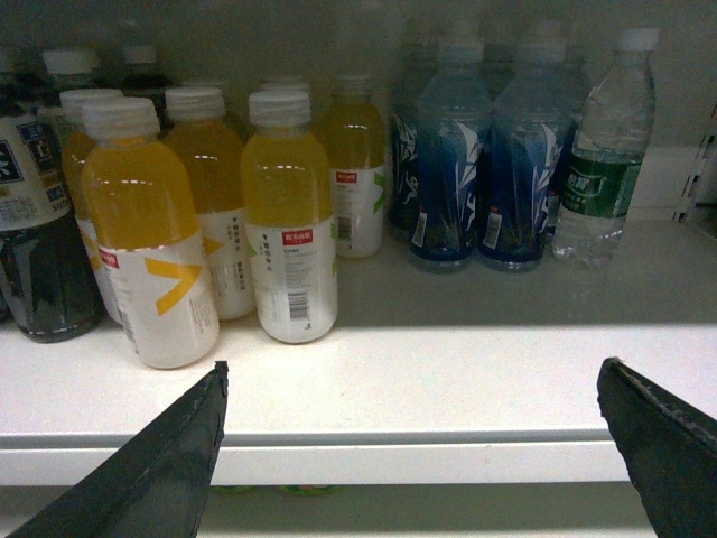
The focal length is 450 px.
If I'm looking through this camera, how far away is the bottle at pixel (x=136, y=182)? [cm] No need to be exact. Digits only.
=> 27
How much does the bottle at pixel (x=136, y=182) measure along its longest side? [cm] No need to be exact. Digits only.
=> 18
